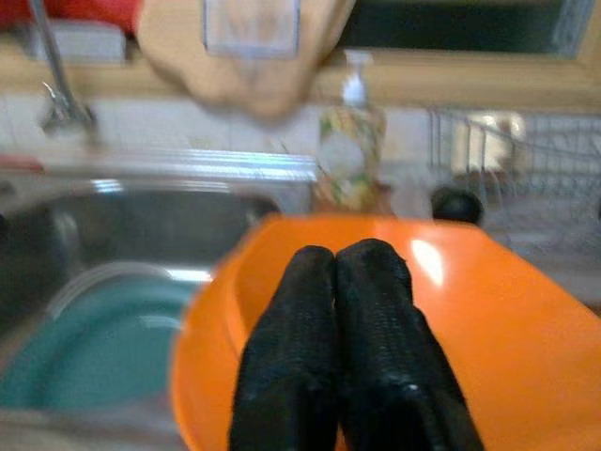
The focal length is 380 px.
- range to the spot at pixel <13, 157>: 61.3 centimeters.
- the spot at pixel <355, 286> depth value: 7.8 centimeters.
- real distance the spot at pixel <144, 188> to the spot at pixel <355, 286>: 52.6 centimeters.
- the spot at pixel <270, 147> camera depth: 59.8 centimeters.
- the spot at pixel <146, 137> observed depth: 61.1 centimeters.
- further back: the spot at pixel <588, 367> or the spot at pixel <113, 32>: The spot at pixel <113, 32>.
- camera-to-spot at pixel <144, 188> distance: 54.4 centimeters.
